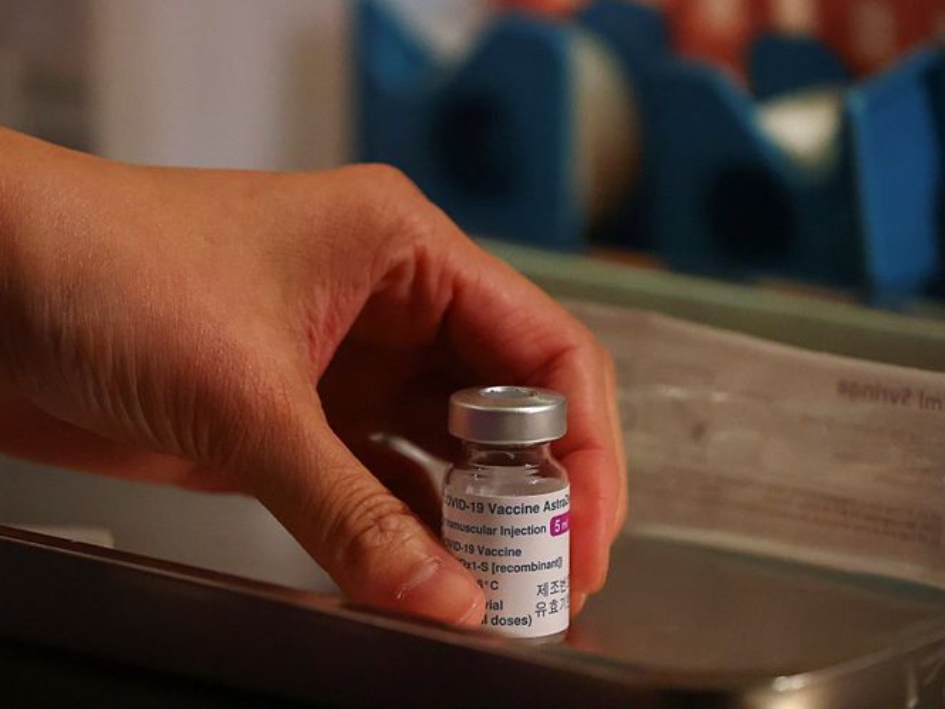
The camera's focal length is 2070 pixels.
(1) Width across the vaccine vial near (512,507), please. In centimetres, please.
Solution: 2.2 centimetres
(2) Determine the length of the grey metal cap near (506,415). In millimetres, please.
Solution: 20 millimetres
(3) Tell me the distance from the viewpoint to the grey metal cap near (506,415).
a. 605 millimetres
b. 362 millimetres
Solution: b
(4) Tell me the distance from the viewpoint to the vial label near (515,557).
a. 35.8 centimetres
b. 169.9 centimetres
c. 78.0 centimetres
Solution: a
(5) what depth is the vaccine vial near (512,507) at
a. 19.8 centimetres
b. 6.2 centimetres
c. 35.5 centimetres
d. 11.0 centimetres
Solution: c
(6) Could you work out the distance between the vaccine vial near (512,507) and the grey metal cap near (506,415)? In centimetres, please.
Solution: 1.7 centimetres
